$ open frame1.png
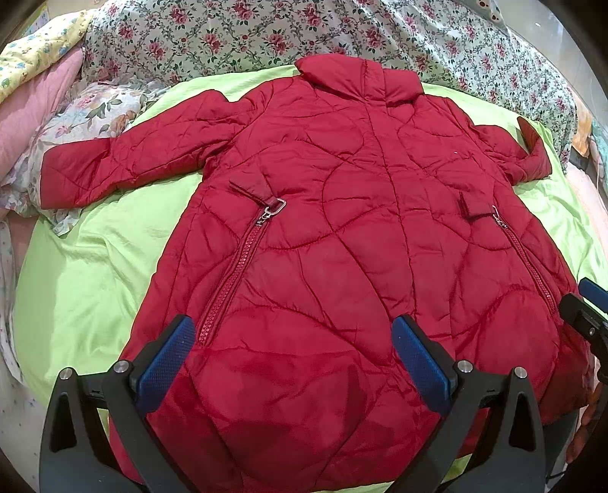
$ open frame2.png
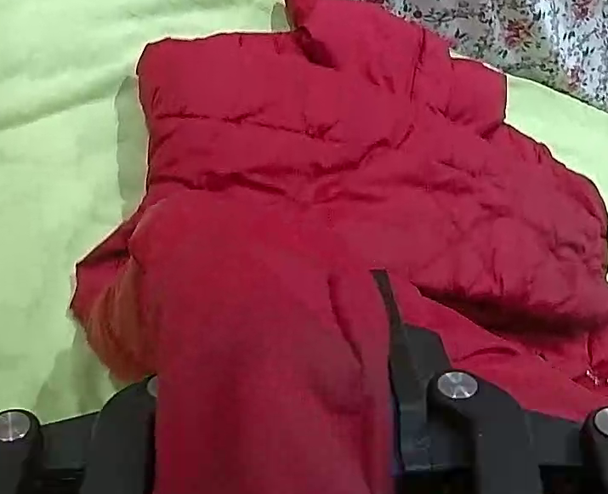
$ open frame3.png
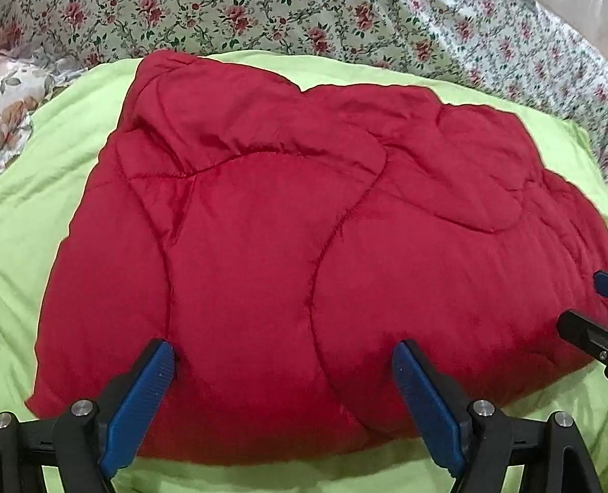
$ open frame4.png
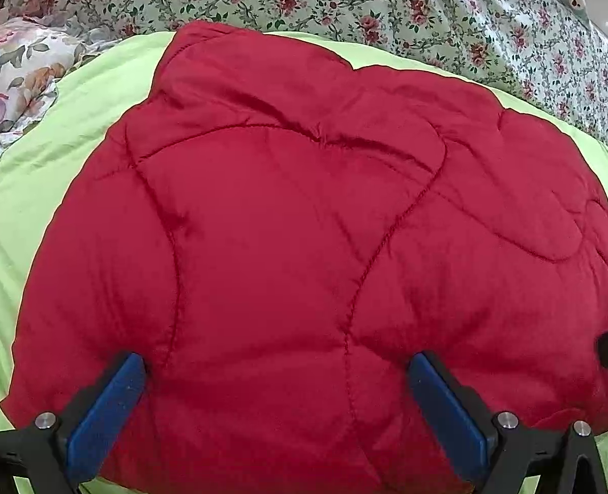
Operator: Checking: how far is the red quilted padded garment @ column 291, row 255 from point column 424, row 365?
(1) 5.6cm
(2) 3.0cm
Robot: 1
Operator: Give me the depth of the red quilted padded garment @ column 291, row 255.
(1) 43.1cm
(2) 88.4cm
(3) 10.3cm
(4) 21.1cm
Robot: 3
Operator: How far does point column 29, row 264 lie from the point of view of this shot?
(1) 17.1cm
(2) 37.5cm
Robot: 1
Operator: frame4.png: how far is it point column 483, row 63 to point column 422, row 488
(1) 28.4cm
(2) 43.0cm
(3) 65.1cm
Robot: 3
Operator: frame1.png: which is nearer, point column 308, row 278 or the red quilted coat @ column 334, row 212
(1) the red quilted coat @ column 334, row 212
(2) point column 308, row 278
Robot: 2
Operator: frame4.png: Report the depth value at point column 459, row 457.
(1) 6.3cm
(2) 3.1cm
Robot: 1
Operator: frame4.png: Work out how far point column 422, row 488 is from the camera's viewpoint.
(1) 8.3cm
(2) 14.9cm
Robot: 1
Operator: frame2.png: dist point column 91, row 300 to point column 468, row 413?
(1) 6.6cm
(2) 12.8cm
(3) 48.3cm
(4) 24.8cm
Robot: 4
